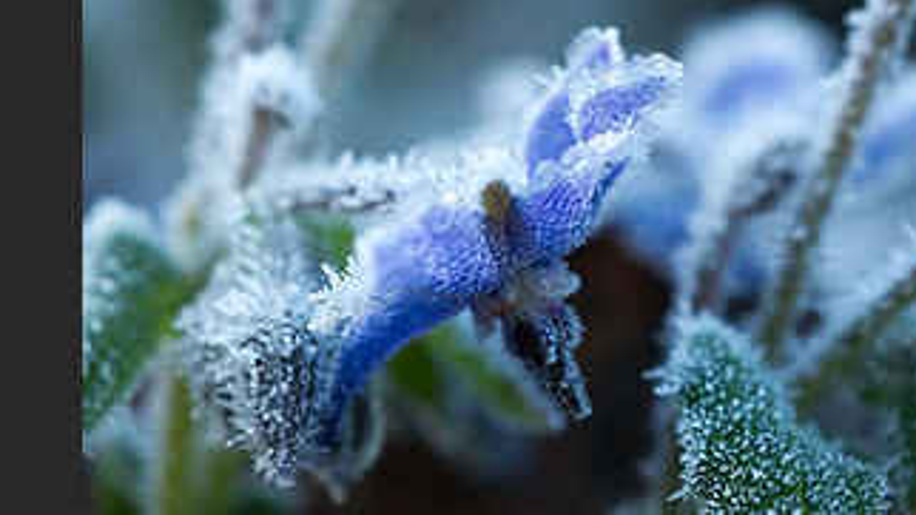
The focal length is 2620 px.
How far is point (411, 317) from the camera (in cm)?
13.4
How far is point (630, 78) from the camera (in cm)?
13.2
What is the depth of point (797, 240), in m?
0.160
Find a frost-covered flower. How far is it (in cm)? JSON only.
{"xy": [428, 268], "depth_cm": 13.1}
